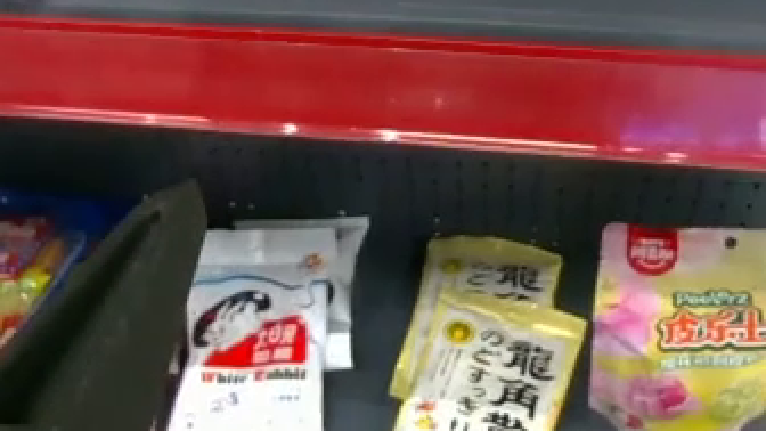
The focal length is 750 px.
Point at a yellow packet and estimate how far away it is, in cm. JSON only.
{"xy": [489, 381], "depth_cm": 63.2}
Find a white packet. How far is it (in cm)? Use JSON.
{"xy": [251, 370], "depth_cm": 63.3}
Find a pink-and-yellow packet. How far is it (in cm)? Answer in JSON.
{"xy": [705, 336], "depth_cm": 53.5}
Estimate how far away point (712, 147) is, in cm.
27.0
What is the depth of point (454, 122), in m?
0.277
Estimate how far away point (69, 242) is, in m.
0.754
